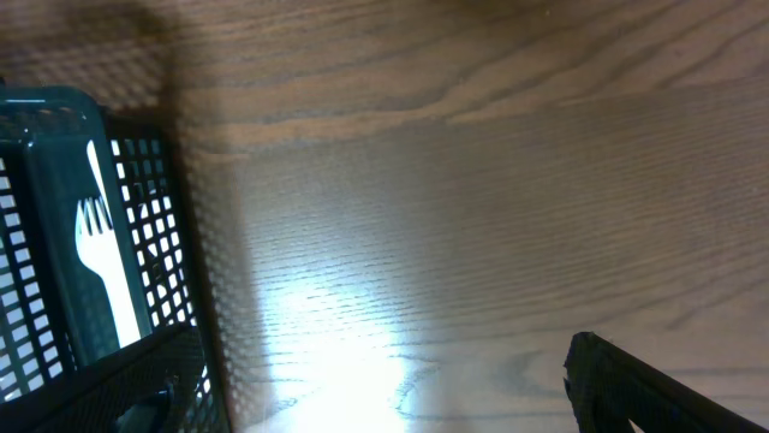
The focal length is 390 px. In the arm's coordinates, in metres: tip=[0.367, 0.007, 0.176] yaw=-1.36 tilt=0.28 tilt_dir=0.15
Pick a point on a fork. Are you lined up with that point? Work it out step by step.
Fork: pixel (94, 230)
Spot straight below the gripper: (377, 223)
Offset right in the picture ~ -0.197 m
Offset up in the picture ~ -0.003 m
Picture right, in the arm's axes = (cos(yaw), sin(yaw)) = (cos(-1.36), sin(-1.36)) = (0.209, -0.978)
Picture up, in the arm's axes = (-sin(yaw), cos(yaw)) = (0.978, 0.209)
Move = offset right * picture right + offset up * picture up = -0.197 * (0.209, -0.978) + (-0.003) * (0.978, 0.209) = (-0.044, 0.192) m
New position = tip + move = (0.367, 0.007) + (-0.044, 0.192) = (0.323, 0.199) m
Length of the move = sqrt((-0.044)**2 + 0.192**2) = 0.197 m
Lined up (within 0.02 m)? 0.197 >= 0.02, so no
